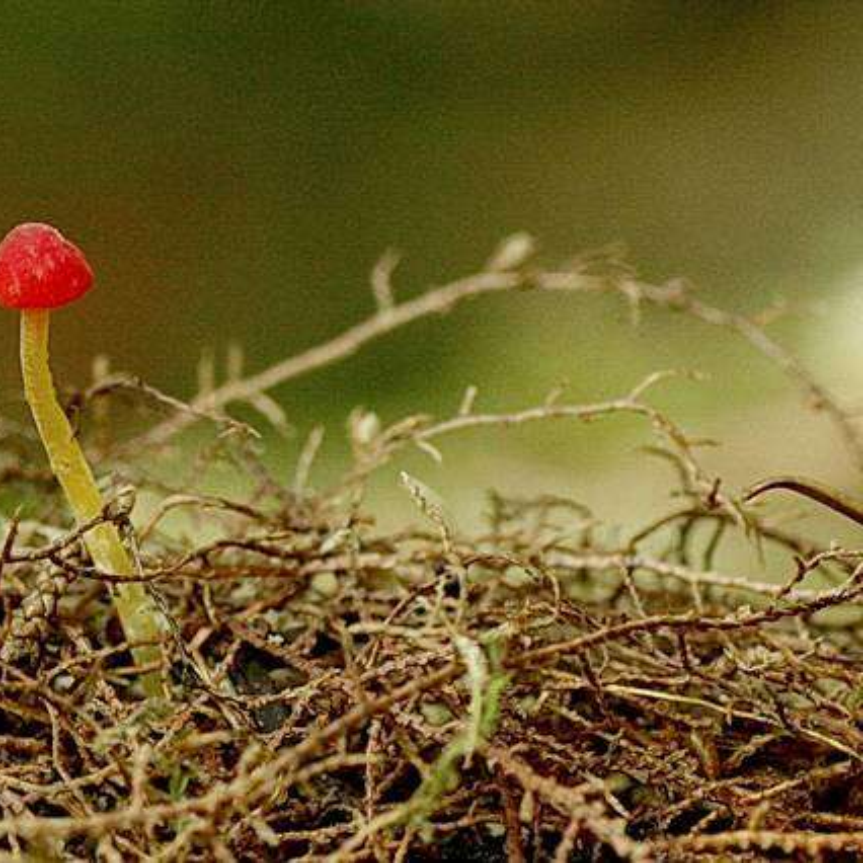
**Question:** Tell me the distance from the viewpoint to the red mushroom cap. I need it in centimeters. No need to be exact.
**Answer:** Around 15 centimetres

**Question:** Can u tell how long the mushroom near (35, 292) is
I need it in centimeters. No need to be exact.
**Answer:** Around 4 centimetres

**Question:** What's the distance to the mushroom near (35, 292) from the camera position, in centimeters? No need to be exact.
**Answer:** Around 15 centimetres

